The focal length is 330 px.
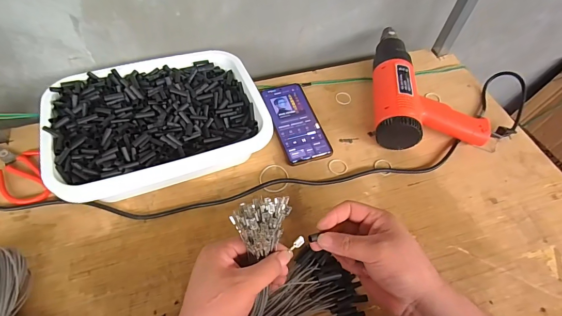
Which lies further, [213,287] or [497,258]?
[497,258]

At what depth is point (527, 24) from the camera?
899mm

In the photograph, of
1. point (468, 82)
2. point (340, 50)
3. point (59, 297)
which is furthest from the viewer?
point (340, 50)

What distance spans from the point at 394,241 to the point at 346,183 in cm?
18.1

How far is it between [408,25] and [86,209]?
72.3 centimetres

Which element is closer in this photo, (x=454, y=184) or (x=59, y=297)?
(x=59, y=297)

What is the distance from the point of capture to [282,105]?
0.586 m

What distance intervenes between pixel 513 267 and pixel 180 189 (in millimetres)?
483

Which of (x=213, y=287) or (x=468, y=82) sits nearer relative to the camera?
(x=213, y=287)

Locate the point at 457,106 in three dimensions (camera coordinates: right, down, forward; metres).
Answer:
(0.334, -0.098, 0.624)

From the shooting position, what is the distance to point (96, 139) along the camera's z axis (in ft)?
1.440

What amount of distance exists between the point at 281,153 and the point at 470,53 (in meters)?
0.722

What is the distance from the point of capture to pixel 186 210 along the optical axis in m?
0.476

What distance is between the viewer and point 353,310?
408 millimetres

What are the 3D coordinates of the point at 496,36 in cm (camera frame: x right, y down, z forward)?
(58.7, -33.0, 90.2)

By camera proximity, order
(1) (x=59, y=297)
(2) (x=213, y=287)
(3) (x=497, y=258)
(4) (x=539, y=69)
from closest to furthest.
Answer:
(2) (x=213, y=287) → (1) (x=59, y=297) → (3) (x=497, y=258) → (4) (x=539, y=69)

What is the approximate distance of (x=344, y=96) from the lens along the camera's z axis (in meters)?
0.621

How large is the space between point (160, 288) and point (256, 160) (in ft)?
0.740

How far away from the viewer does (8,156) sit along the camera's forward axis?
1.639 feet

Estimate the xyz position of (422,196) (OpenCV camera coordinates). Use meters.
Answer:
(0.217, 0.060, 0.507)

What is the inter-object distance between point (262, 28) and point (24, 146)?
44.4 cm

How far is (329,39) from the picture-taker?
694mm

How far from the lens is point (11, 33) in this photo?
1.592 ft
